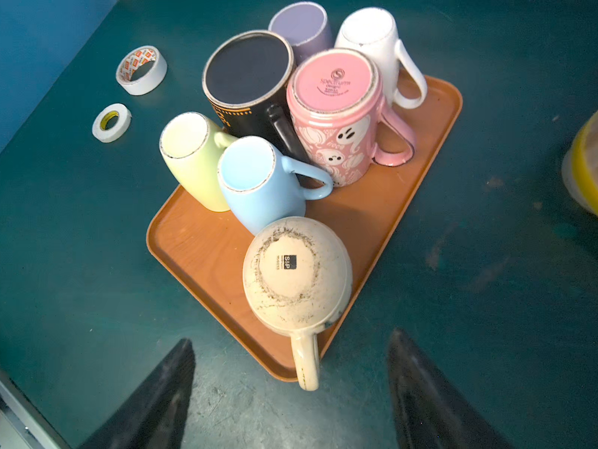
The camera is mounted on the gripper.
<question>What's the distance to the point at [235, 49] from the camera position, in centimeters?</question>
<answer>The camera is 26.1 centimeters from the point at [235, 49].</answer>
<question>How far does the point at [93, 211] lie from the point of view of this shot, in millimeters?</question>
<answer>Approximately 374 millimeters.</answer>
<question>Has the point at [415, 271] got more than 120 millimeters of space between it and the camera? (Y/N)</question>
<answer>Y.</answer>
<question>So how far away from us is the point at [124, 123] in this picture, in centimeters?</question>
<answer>Looks like 41.3 centimeters.</answer>
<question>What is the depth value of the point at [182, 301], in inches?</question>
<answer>Roughly 12.1 inches from the viewpoint.</answer>
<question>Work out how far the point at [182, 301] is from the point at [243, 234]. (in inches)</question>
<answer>The distance is about 4.3 inches.</answer>
